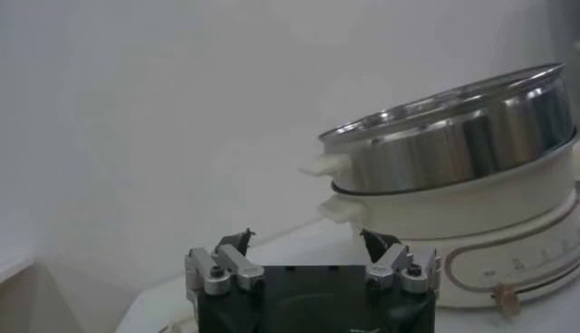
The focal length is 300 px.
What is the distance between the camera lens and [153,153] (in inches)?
26.06

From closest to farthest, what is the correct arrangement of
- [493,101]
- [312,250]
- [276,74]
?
[493,101] < [312,250] < [276,74]

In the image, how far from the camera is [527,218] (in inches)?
10.30

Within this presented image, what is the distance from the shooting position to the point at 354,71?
0.738 meters

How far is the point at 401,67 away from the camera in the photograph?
76.4cm

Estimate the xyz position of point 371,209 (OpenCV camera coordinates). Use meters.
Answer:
(0.083, 0.043, 0.310)

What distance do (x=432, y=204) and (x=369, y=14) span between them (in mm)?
613

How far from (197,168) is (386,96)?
19.81 inches

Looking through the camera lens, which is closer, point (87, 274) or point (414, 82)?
point (87, 274)

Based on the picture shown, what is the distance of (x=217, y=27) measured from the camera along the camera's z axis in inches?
25.18

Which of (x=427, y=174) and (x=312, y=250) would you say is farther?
(x=312, y=250)

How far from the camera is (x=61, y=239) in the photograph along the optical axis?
2.125 ft

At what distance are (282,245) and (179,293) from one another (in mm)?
230

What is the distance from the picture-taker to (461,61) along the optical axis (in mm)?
800

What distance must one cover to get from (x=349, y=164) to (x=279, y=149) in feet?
1.385

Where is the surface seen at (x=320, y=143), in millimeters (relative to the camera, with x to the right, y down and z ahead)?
(72, -60, 742)

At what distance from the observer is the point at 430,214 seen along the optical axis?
0.274 metres

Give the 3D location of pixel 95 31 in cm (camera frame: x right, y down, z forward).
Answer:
(-38.7, -27.0, 58.3)

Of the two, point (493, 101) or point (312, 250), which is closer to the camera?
point (493, 101)

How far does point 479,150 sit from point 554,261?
0.431ft

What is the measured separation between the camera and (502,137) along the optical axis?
0.811 feet

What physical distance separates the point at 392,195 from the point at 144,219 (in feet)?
1.954

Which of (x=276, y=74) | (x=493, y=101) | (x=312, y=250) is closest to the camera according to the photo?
(x=493, y=101)
